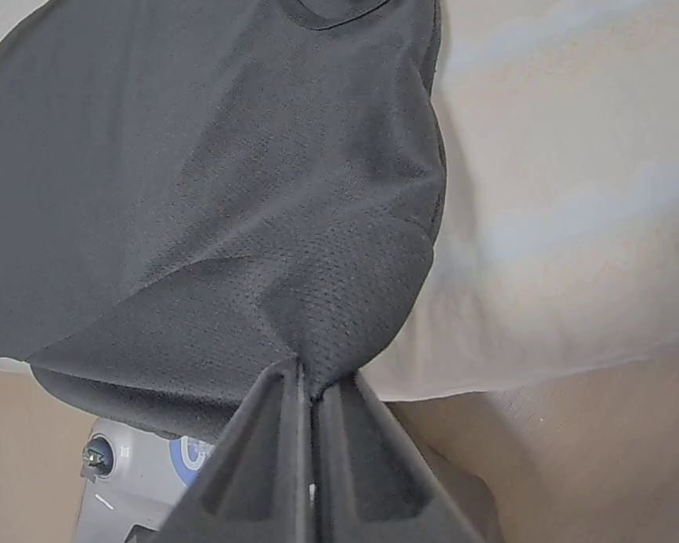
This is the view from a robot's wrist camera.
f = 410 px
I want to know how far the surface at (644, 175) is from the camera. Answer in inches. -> 4.7 inches
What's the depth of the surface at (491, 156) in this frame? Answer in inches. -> 5.6 inches
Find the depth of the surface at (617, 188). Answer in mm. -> 125 millimetres
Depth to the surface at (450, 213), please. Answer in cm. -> 14.8 centimetres
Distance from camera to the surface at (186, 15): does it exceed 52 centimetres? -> no
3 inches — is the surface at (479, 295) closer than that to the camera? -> no
